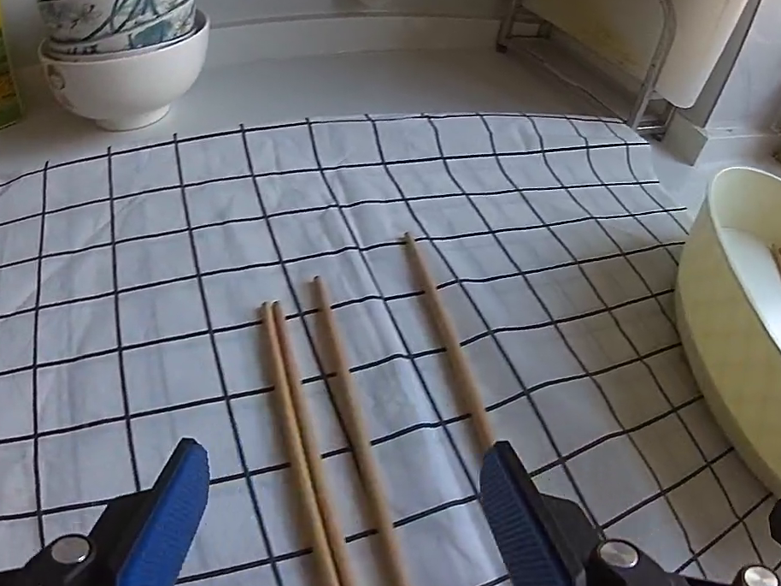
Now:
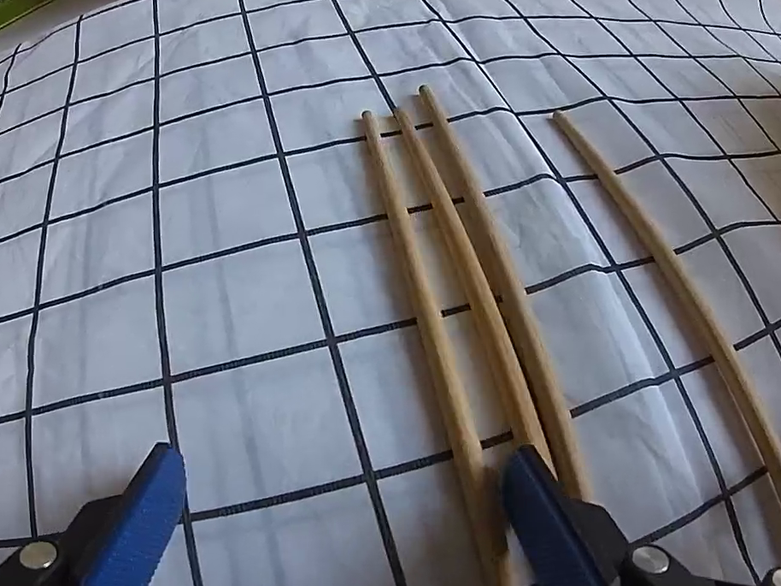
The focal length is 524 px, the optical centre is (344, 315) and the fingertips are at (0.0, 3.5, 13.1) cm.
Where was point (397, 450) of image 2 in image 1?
[285, 545]
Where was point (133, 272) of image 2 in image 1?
[109, 416]
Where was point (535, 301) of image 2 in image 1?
[378, 449]
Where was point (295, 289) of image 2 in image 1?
[220, 437]
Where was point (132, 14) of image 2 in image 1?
[90, 172]
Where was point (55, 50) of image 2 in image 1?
[24, 195]
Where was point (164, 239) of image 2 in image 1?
[129, 393]
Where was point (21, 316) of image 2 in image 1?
[24, 440]
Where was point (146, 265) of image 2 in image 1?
[118, 412]
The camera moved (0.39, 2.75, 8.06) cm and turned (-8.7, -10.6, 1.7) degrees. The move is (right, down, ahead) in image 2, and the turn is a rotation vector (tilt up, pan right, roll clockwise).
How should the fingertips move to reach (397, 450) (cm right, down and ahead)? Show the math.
Same point in image 1: (285, 545)
Lens distortion: too large to triangulate
Depth ≈ 12.5 cm
Right of the camera = (x - centre x) · depth / focal length = (397 - 344) · 12.5 / 524 = 1.3 cm
Down from the camera = (y - centre y) · depth / focal length = (450 - 315) · 12.5 / 524 = 3.2 cm
From the fingertips = (right, down, depth) - fingertips = (1.3, 3.2, 12.5) - (0.0, 3.5, 13.1) = (1.3, -0.3, -0.6) cm
Between the fingers? yes
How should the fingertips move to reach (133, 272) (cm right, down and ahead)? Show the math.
Same point in image 1: (109, 416)
Lens distortion: too large to triangulate
Depth ≈ 15.8 cm
Right of the camera ≈ -6.8 cm
Down from the camera ≈ -1.4 cm
From the fingertips = (right, down, depth) - fingertips = (-6.8, -1.4, 15.8) - (0.0, 3.5, 13.1) = (-6.8, -4.9, 2.7) cm
Between the fingers? no
